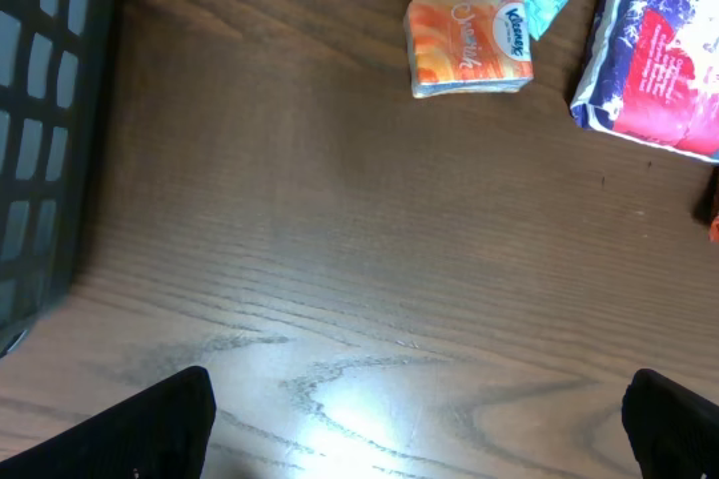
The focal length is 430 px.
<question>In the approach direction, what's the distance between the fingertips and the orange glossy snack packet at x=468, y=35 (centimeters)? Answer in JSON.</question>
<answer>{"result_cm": 21.3}</answer>
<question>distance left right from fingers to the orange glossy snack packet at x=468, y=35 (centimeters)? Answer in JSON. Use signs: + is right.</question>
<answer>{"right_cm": 3.1}</answer>
